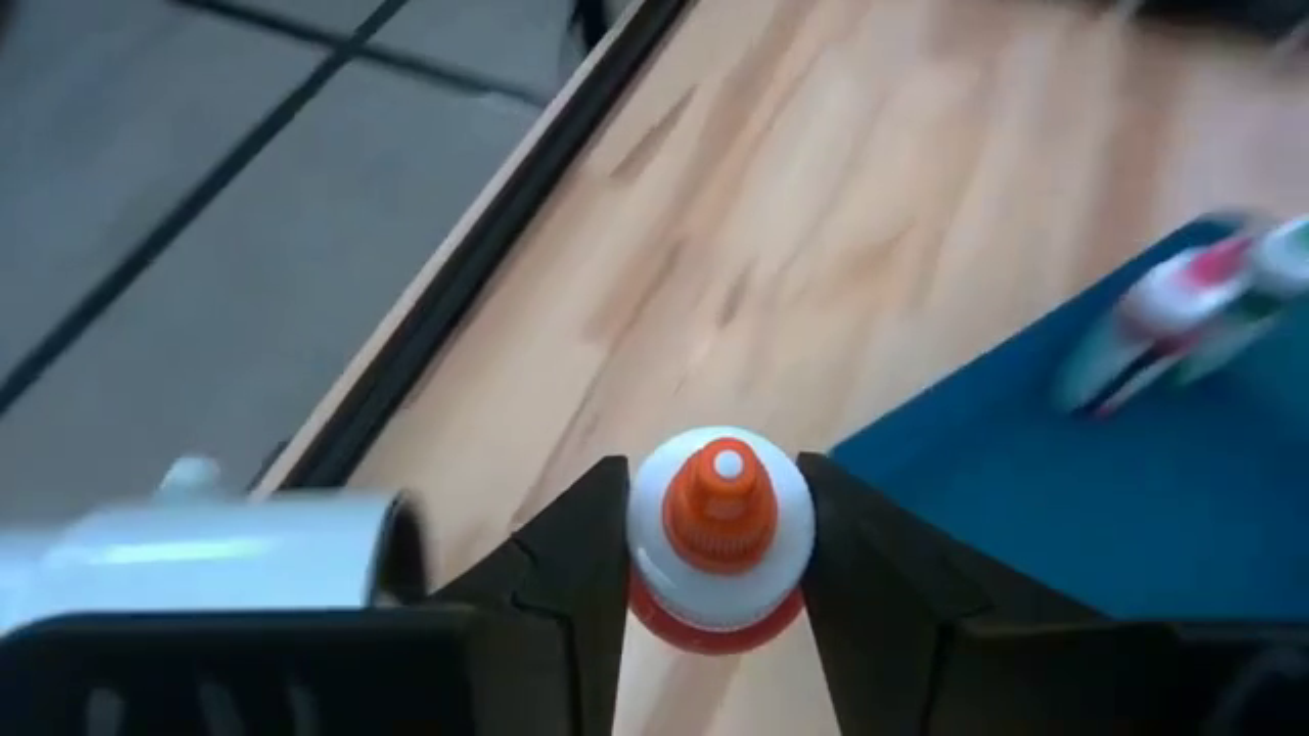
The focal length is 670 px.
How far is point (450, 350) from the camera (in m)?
0.394
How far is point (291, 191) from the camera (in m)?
1.593
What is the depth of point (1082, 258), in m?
0.390
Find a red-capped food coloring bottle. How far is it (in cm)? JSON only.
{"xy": [720, 508], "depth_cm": 8.1}
